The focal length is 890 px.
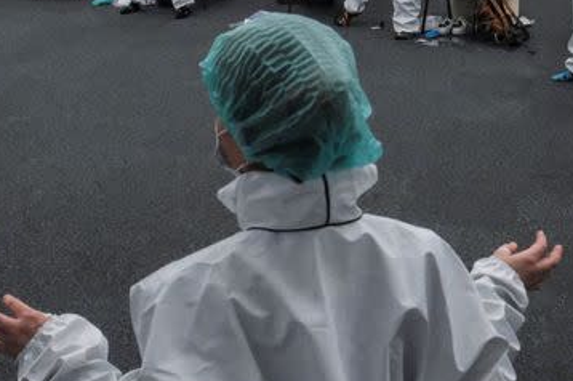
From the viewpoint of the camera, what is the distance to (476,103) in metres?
4.93

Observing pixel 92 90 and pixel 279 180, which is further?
pixel 92 90

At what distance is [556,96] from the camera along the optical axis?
200 inches

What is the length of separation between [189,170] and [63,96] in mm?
1341

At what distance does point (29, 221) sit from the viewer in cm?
340

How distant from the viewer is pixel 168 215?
3.50 m

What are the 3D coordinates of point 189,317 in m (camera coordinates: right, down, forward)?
(-0.10, 0.13, 0.94)

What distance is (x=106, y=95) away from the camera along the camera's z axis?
4954mm

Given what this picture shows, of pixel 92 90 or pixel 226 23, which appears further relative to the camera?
pixel 226 23

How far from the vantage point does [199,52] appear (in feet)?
19.1

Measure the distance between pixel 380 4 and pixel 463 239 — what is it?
4.17 meters

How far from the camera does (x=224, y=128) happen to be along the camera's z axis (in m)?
1.05

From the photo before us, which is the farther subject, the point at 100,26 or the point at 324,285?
the point at 100,26

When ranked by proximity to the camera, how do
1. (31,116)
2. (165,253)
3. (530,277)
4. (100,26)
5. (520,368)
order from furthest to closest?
(100,26) → (31,116) → (165,253) → (520,368) → (530,277)

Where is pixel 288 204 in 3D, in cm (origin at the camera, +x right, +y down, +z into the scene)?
(0, 1, 96)

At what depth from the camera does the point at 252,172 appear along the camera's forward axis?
3.27 ft

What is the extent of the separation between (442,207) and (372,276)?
2.70 meters

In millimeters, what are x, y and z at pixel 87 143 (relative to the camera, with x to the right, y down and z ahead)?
(-957, -227, 4232)

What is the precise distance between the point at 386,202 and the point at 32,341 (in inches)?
105

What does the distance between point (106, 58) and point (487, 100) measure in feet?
7.86

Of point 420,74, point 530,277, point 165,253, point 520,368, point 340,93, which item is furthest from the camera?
point 420,74

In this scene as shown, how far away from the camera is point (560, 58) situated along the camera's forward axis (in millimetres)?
5835

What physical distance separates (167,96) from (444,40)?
2219 millimetres
